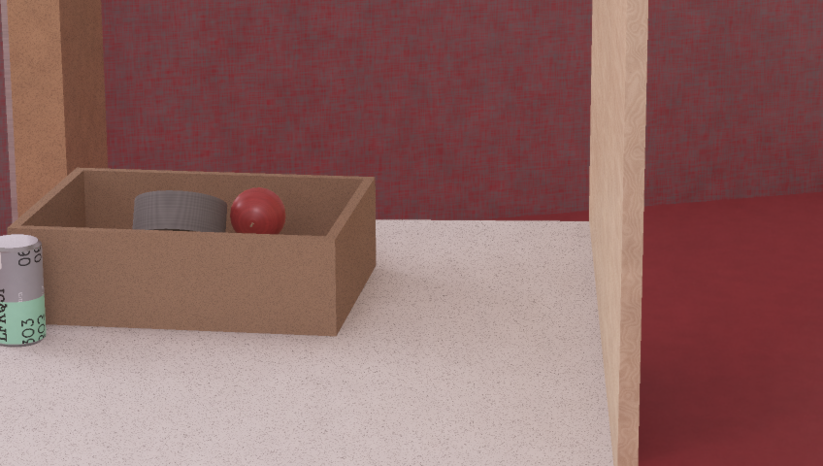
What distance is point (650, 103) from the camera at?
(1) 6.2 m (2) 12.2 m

(1) 6.2 m

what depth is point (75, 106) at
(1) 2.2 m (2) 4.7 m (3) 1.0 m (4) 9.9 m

(2) 4.7 m

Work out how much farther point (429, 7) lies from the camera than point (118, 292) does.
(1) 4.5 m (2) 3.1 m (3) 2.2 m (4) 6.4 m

(2) 3.1 m

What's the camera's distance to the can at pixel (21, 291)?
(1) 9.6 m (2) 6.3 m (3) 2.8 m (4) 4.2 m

(3) 2.8 m

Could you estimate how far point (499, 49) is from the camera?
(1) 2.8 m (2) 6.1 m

(2) 6.1 m

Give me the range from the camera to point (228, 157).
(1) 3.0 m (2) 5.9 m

(2) 5.9 m

